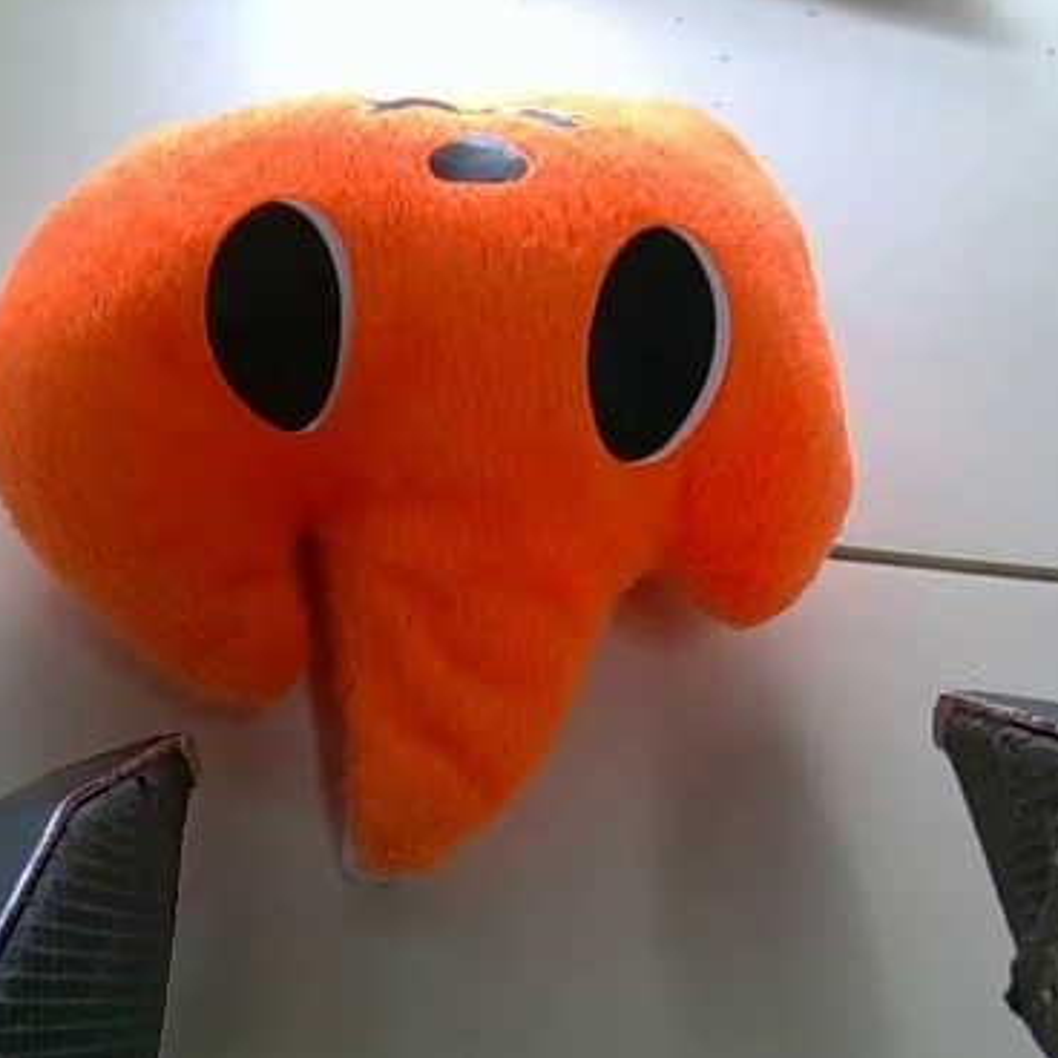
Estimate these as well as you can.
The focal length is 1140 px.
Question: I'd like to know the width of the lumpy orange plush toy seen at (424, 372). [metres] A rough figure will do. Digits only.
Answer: 0.08

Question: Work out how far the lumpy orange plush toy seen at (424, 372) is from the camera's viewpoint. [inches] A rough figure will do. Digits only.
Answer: 4

